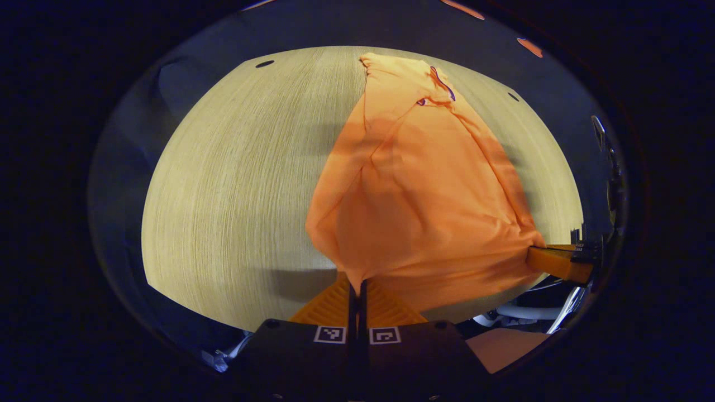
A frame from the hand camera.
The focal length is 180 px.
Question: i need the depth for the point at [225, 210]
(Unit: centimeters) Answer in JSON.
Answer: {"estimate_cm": 16.5}

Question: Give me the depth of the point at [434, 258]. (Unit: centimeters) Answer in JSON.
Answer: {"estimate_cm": 15.2}

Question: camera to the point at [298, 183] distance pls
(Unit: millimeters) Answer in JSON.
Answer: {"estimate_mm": 180}

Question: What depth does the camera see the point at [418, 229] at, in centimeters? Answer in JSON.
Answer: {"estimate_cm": 15.9}

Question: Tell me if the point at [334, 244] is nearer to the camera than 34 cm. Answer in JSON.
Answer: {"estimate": true}

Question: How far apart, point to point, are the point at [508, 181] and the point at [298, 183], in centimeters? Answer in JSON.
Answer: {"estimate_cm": 27.3}

